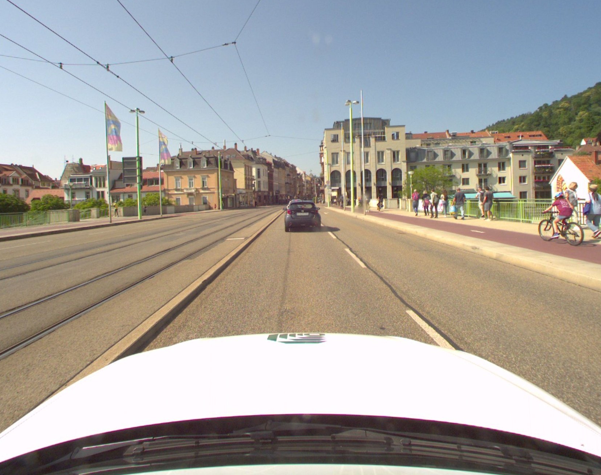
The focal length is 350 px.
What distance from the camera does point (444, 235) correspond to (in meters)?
12.5

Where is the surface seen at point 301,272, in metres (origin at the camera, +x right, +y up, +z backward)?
(0.00, -0.71, -7.50)

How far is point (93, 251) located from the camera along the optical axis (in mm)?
10873

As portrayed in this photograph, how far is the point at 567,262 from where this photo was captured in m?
7.14

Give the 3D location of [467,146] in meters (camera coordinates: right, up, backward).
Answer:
(30.72, 16.54, -64.51)

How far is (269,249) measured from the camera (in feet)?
35.8

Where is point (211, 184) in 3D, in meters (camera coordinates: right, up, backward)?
(-17.64, 10.37, -68.87)

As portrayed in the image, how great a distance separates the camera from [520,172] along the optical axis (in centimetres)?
6311

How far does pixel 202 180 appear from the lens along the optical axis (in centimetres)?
6912

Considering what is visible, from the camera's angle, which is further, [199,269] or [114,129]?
[114,129]

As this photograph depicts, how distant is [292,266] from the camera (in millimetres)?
8220

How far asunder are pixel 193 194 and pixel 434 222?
194 ft

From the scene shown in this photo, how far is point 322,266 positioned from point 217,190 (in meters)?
63.7

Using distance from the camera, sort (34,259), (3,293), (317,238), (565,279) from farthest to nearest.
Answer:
(317,238), (34,259), (565,279), (3,293)

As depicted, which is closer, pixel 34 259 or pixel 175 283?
pixel 175 283

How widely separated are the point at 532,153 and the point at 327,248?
67431mm

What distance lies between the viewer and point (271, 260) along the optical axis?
9.00 m

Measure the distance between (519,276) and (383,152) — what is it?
62.5 m

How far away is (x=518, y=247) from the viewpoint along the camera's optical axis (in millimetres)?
9060

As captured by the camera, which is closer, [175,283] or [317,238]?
[175,283]

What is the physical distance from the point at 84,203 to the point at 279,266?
62.7 metres

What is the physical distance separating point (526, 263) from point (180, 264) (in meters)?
7.59

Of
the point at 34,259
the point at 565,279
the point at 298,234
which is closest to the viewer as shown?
the point at 565,279
